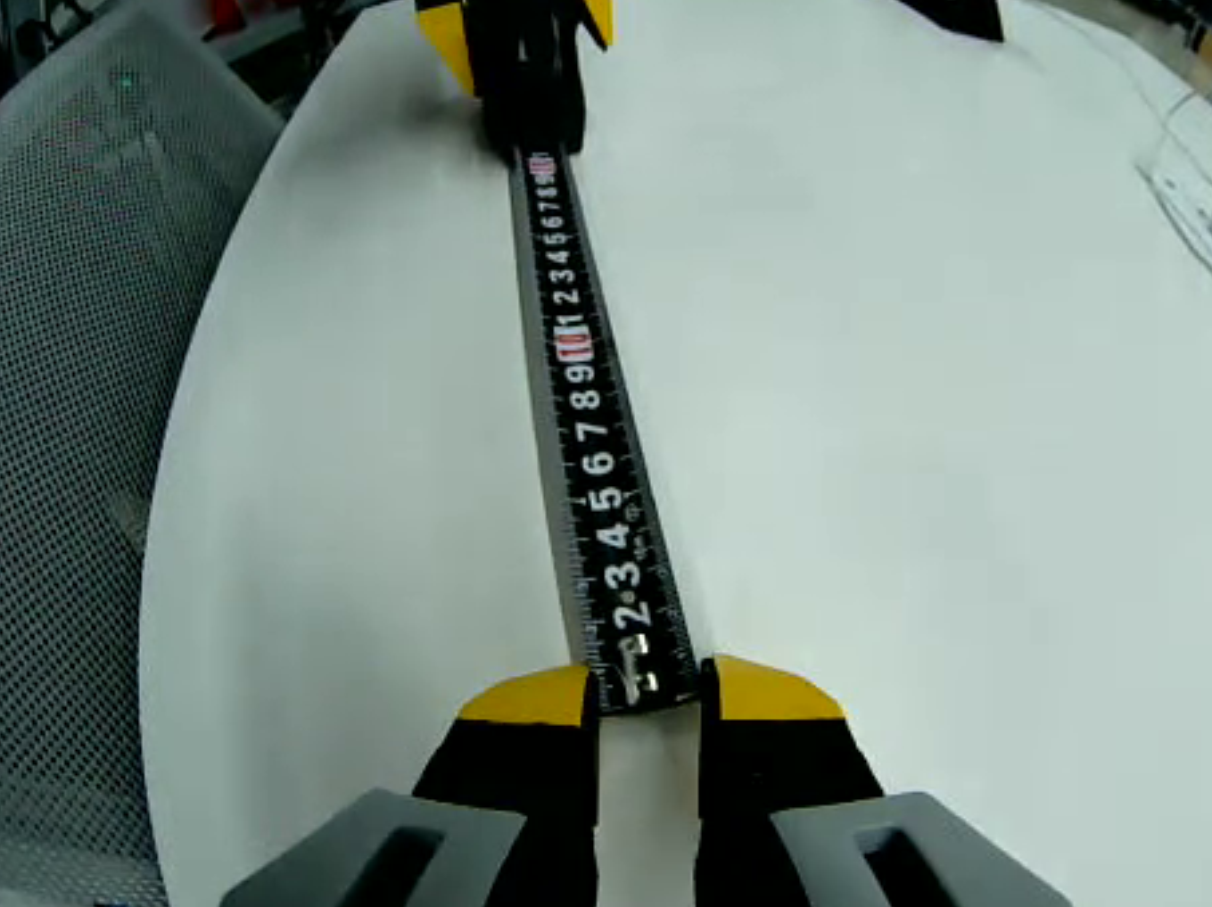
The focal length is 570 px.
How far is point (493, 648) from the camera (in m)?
0.130
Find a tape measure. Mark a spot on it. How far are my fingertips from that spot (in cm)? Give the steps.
Where the fingertips would meet: pixel (667, 643), depth ≈ 12.5 cm
Tape measure: pixel (606, 533), depth ≈ 13.7 cm
Ahead = object depth − fingertip depth = 13.7 − 12.5 = 1.2 cm
Right of the fingertips ≈ -1.5 cm
Down from the fingertips ≈ -2.5 cm
Straight-line distance = √(ahead² + right² + down²) = √(1.2² + (-1.5)² + (-2.5)²) = 3.2 cm
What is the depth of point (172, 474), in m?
0.153
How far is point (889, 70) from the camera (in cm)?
30.7
